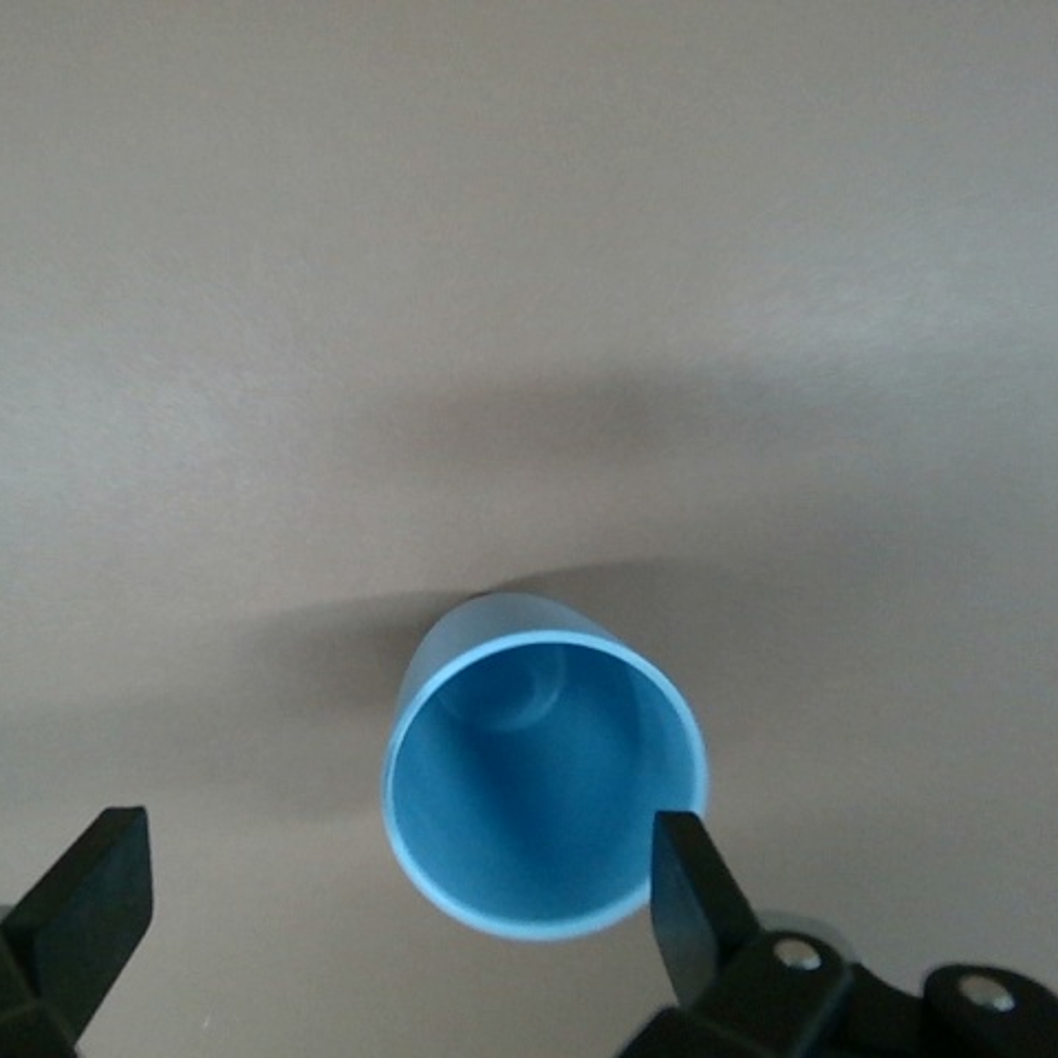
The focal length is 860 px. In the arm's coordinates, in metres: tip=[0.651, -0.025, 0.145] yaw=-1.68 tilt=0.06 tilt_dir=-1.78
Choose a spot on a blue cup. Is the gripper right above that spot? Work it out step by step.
Blue cup: at (547, 781)
Where the gripper would land: (401, 801)
Error right in the picture ≈ 0.044 m
Error up in the picture ≈ -0.022 m, ignoring height (the point only appears above the landing spot because of the viewpoint)
Picture right, in the arm's axes = (cos(yaw), sin(yaw)) = (cos(-1.68), sin(-1.68)) = (-0.109, -0.994)
Picture up, in the arm's axes = (-sin(yaw), cos(yaw)) = (0.994, -0.109)
Move = error right × picture right + error up × picture up = 0.044 × (-0.109, -0.994) + (-0.022) × (0.994, -0.109) = (-0.027, -0.041) m
Goal = tip + move = (0.651, -0.025) + (-0.027, -0.041) = (0.624, -0.066) m
Distance to move = √((-0.027)² + (-0.041)²) = 0.049 m
Lined up (within 0.02 m)? 0.049 ≥ 0.02, so no
